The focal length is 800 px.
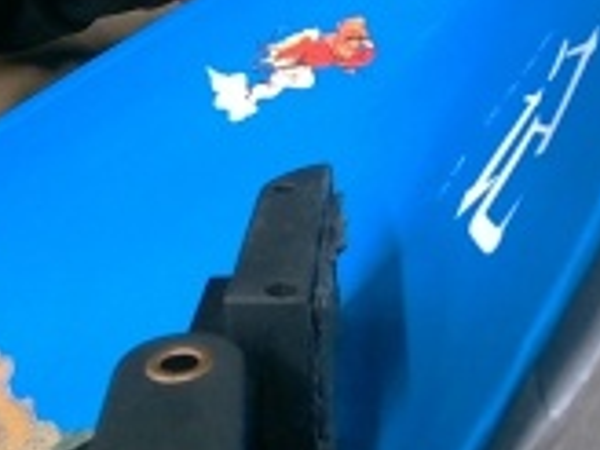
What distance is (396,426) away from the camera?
0.260 ft

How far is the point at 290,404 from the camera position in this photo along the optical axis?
2.86 inches

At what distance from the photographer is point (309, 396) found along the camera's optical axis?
0.072 meters

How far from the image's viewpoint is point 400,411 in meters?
0.080

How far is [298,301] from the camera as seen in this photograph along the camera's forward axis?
7.0 cm

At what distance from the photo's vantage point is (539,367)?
0.070 metres

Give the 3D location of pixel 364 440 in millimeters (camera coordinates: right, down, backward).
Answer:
(7, 22, -82)

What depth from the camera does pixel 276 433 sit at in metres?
0.074

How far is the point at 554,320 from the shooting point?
0.229 feet

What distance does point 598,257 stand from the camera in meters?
0.069
